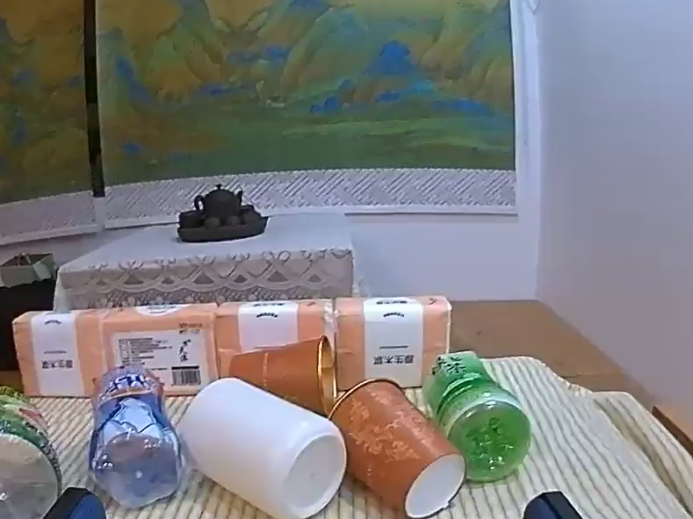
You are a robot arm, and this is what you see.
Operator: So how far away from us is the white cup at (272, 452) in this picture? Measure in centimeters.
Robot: 31.7 cm
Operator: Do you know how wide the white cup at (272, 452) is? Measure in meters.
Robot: 0.068 m
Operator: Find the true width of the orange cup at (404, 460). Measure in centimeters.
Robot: 6.1 cm
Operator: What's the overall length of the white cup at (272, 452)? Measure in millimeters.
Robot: 115 mm
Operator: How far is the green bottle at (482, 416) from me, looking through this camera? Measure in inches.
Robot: 14.1 in
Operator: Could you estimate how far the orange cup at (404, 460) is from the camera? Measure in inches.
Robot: 12.9 in
